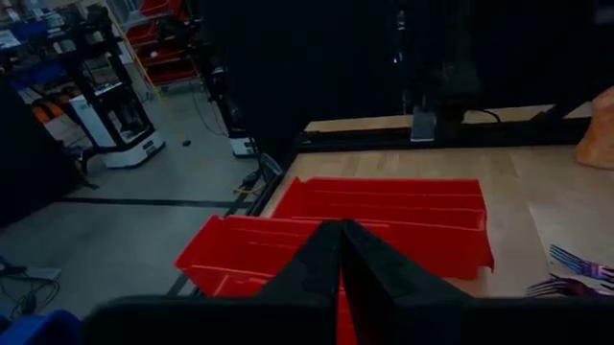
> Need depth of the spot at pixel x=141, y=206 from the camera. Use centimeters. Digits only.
274.5
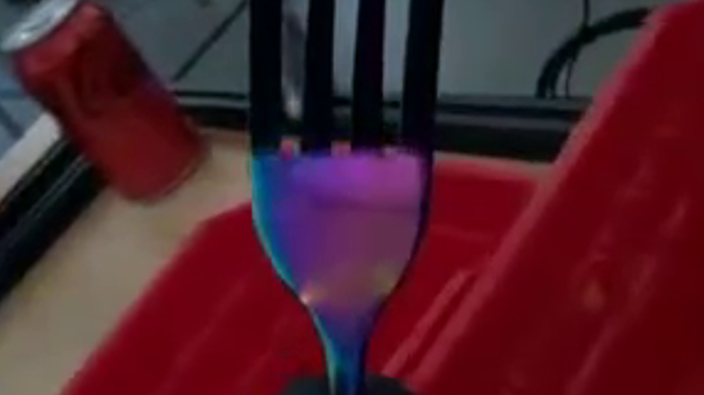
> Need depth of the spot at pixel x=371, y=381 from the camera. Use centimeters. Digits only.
10.0
